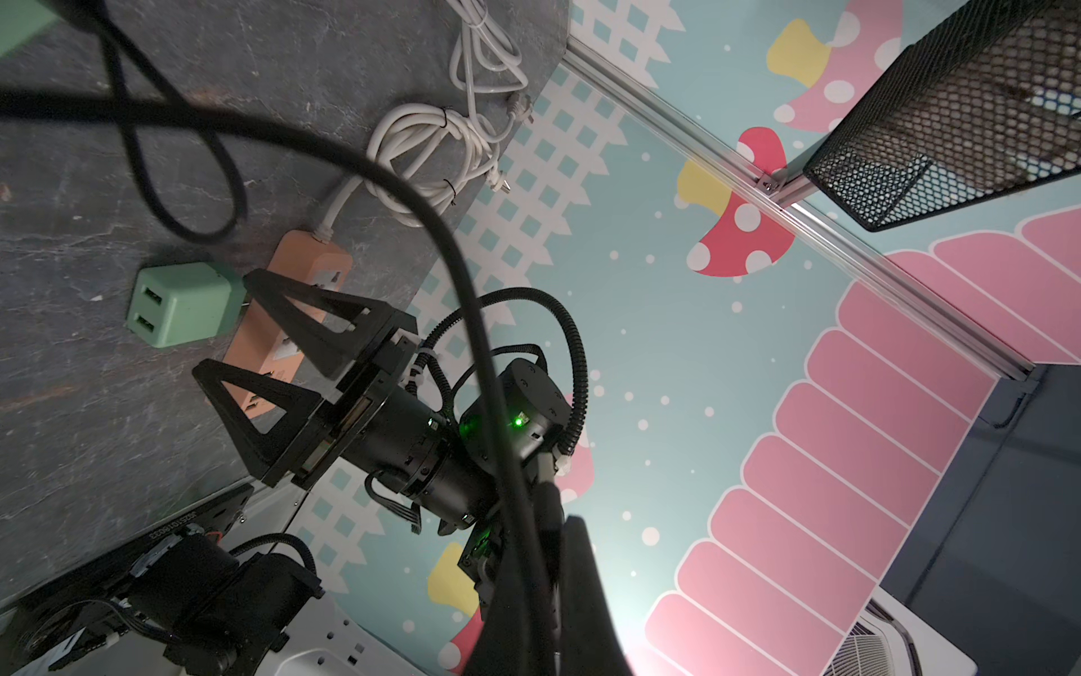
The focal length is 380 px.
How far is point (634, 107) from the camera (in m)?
0.669
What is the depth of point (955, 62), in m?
0.220
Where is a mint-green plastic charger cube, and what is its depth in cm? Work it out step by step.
Location: (189, 297)
Edges: (180, 264), (190, 341)
Size in the image = sqrt((190 - 180)**2 + (341 - 264)**2) = 78 px
Actual size ~ 4.8 cm
Distance from the camera = focal length * actual size / size in the image = 380 * 4.8 / 78 = 23.4 cm
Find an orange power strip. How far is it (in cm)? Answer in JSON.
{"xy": [313, 261], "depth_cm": 29.1}
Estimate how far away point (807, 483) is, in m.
0.662
